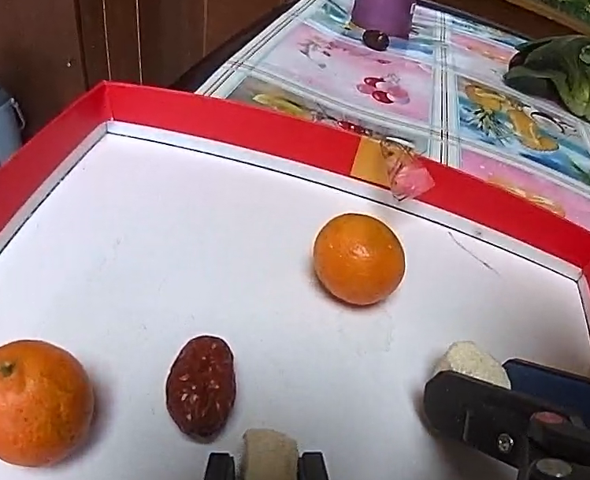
**Question:** For the log: distance between the date at x=200, y=386 and the pale fruit chunk at x=266, y=474?
**Answer:** 3.2 centimeters

**Question:** what depth is the date at x=200, y=386 at
**Answer:** 12.2 centimeters

**Question:** Could you estimate how far the pale fruit chunk at x=266, y=474 is from the camera?
**Answer:** 10.1 centimeters

**Question:** Of the point at x=419, y=342 and the red tray at x=251, y=124, which sits deeper in the scene?
**Answer:** the red tray at x=251, y=124

